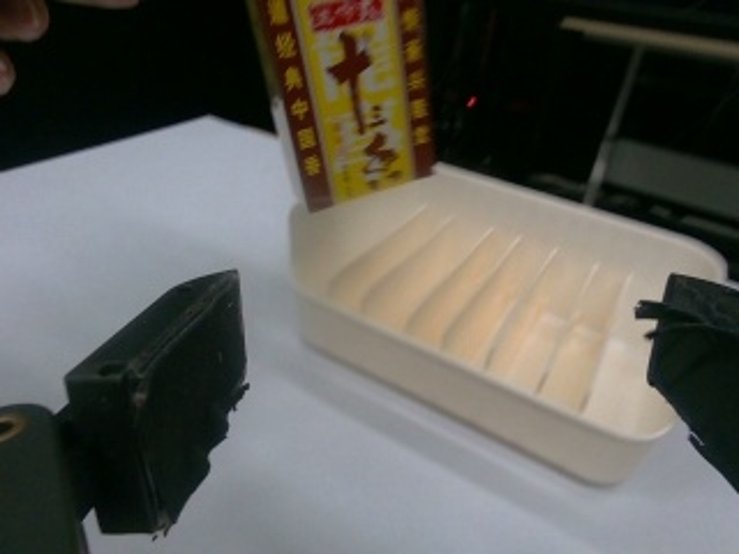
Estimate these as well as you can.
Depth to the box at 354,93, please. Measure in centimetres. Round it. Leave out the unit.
19
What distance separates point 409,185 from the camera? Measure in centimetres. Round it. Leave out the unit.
38
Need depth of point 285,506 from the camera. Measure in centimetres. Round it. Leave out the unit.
24
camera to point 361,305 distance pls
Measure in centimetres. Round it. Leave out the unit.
29
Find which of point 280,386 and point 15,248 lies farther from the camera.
point 15,248
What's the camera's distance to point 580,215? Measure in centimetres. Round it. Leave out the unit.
33
